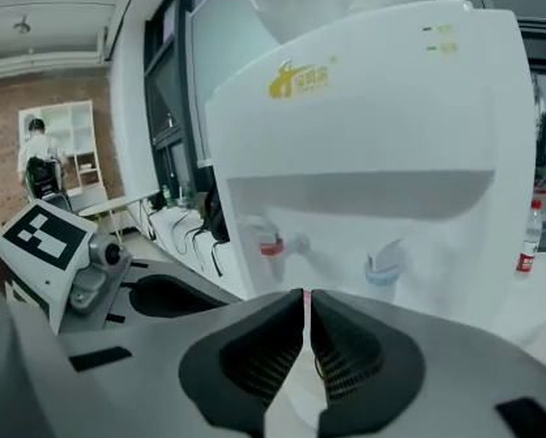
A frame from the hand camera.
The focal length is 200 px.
What's the distance between the point at (350, 72) and the point at (145, 276)?
[1] 12 cm [2] 24 cm
[2] 24 cm

What is the Euclidean distance between the point at (247, 83) and the point at (161, 75)?
[1] 62 cm [2] 240 cm [3] 122 cm [4] 31 cm
[2] 240 cm

How far into the scene is the point at (140, 149), counting from the camera?
[1] 211 cm [2] 351 cm
[1] 211 cm

What's the z-distance of the point at (145, 276) from the camera?
[1] 11 cm [2] 17 cm
[2] 17 cm

In this image, which is closer: the point at (350, 72) or the point at (161, 75)?
[1] the point at (350, 72) [2] the point at (161, 75)
[1] the point at (350, 72)

